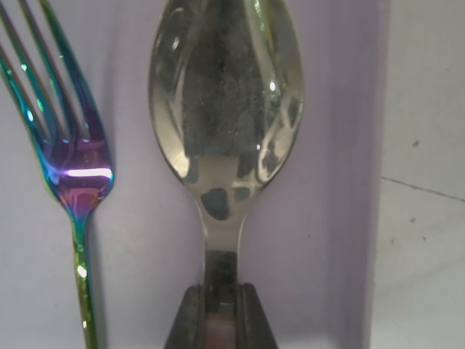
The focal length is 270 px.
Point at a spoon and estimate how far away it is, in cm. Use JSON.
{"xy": [227, 75], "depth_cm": 7.6}
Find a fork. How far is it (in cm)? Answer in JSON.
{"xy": [71, 148], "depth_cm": 8.4}
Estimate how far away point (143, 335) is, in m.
0.097
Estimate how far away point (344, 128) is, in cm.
8.7
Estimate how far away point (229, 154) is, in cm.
8.0
